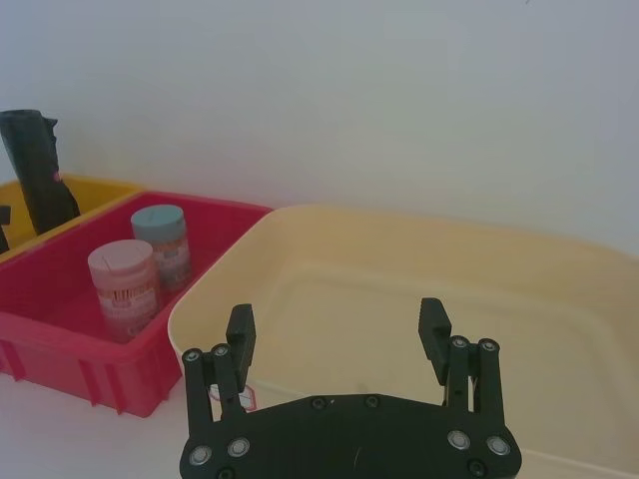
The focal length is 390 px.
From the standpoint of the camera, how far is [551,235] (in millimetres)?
364

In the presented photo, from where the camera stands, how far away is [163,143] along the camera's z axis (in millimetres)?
486

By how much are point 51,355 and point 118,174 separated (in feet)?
1.061

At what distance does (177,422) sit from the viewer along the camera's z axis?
10.92 inches

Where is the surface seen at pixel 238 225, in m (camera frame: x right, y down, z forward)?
(-0.095, -0.016, 0.449)

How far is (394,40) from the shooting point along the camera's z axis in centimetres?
35.9

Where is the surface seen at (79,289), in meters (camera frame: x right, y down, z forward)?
(-0.247, 0.052, 0.396)

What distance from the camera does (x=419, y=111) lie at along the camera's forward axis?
1.237 ft

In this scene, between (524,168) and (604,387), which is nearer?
(604,387)

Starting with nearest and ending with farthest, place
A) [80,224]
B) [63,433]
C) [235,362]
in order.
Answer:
[235,362] < [63,433] < [80,224]

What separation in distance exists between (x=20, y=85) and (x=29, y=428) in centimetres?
44.5

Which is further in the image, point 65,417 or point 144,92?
point 144,92

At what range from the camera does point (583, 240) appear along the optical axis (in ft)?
1.164

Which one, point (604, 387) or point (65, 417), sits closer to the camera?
point (65, 417)

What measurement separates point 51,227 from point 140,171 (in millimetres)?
124

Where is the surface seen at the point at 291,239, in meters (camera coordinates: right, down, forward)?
(-0.034, 0.001, 0.437)

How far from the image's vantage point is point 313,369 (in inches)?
13.00

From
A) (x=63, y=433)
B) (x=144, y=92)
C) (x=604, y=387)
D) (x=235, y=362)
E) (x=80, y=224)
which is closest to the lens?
(x=235, y=362)

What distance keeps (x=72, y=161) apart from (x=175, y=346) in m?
0.432

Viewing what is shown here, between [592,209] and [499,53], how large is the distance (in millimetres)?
167

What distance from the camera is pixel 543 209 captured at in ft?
1.237

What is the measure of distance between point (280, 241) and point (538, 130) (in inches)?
10.71

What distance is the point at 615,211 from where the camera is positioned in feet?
1.167
